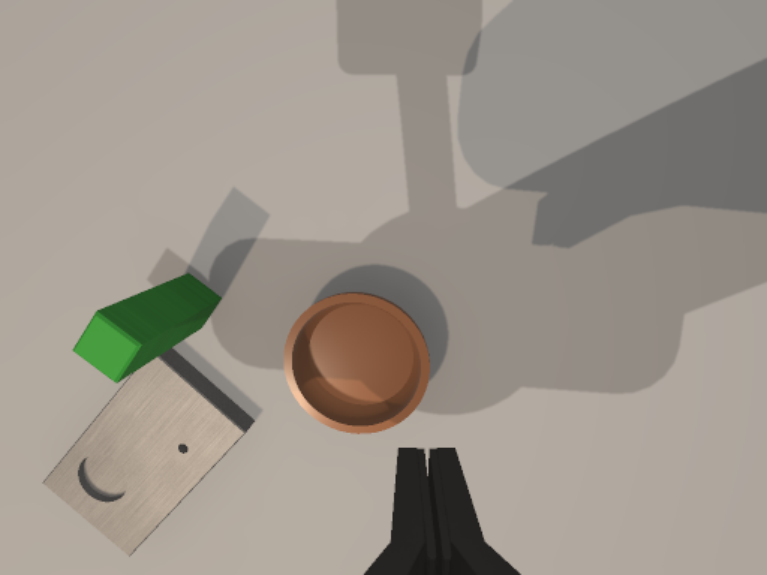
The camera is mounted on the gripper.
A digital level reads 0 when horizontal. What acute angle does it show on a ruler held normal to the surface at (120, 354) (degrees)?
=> 89°.
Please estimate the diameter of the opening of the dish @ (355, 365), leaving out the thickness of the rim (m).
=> 0.05m.
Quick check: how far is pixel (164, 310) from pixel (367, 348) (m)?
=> 0.07m.
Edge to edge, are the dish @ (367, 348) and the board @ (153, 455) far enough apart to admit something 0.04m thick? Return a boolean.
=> False
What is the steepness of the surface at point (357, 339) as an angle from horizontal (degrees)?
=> 0°.
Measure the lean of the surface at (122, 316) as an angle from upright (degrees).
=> 0°.
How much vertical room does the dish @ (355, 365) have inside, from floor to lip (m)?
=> 0.01m.
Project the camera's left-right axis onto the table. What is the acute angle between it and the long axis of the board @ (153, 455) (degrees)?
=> 48°.
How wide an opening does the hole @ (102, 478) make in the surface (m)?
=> 0.02m.
